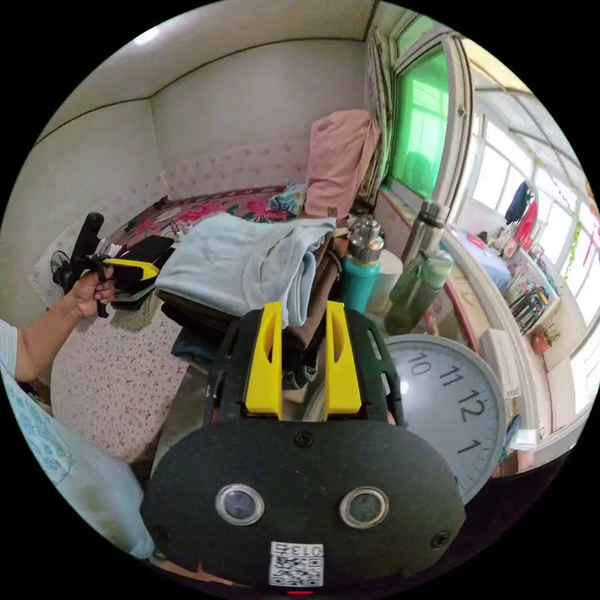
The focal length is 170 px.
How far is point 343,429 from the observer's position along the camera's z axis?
0.153ft

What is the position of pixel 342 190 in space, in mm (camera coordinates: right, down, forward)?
(346, -957, 1281)

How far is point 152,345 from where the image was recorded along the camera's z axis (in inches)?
23.88

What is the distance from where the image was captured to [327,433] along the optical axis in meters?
0.046

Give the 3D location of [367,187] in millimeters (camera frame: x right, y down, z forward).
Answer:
(558, -974, 1218)

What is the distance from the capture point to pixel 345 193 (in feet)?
4.204

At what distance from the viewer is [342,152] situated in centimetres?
106.3

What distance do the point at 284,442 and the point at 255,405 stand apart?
0.80 inches

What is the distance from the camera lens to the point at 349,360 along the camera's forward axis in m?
0.077

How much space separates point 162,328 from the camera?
0.656 m

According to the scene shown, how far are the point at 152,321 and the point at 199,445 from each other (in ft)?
3.096

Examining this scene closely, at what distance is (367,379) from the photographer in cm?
6.8

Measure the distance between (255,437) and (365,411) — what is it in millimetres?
41

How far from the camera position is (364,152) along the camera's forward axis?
1007mm

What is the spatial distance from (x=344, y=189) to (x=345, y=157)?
275 millimetres

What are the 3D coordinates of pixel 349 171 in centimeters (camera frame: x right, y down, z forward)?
(40.0, -109.2, 117.1)

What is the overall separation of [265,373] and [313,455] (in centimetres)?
4.0
